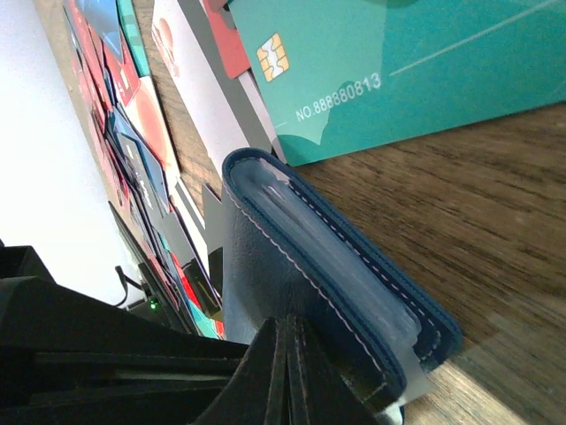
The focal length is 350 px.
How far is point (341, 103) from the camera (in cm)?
7.3
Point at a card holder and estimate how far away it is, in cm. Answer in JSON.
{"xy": [297, 260], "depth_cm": 8.1}
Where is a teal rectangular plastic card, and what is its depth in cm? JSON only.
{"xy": [356, 74], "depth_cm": 6.7}
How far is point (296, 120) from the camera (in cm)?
8.7
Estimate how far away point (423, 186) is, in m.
0.066
